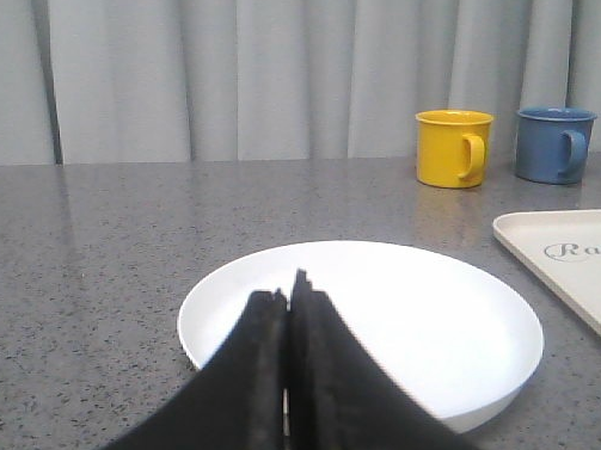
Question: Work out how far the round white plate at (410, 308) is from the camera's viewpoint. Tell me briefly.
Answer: About 0.354 metres.

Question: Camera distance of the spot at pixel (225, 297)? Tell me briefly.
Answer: Around 0.348 metres.

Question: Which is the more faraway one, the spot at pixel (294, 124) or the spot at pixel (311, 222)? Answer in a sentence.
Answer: I think the spot at pixel (294, 124).

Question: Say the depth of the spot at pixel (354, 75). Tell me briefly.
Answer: 0.683 metres or so.

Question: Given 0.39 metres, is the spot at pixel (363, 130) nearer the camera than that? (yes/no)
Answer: no

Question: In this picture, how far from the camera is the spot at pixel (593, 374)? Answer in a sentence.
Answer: That's 0.293 metres.

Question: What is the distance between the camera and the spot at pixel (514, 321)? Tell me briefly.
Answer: 0.319 metres or so.

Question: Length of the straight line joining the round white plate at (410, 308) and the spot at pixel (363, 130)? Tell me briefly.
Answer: Just about 0.391 metres.

